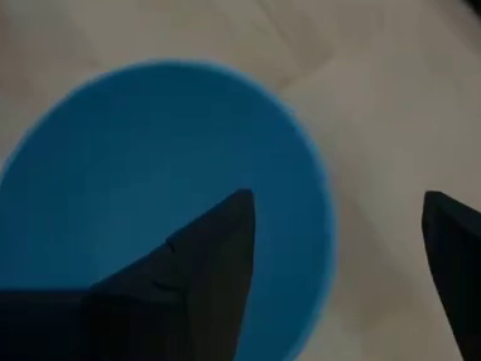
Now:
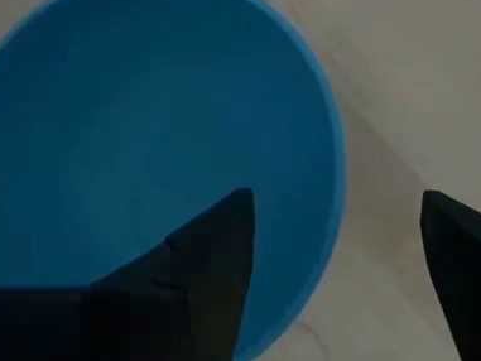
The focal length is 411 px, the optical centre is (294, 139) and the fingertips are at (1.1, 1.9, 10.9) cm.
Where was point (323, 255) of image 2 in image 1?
[317, 305]
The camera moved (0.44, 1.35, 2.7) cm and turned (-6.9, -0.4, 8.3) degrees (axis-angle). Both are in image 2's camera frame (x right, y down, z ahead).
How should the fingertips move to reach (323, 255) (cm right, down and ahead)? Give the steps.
Match in image 1: (317, 305)
Lens distortion: too large to triangulate
Depth by eye ≈ 13.2 cm
Right of the camera = (x - centre x) × depth / focal length = (323 - 294) × 13.2 / 411 = 0.9 cm
Down from the camera = (y - centre y) × depth / focal length = (255 - 139) × 13.2 / 411 = 3.7 cm
From the fingertips = (right, down, depth) - fingertips = (0.9, 3.7, 13.2) - (1.1, 1.9, 10.9) = (-0.2, 1.8, 2.3) cm
Would closing now pinch that exact spot? no
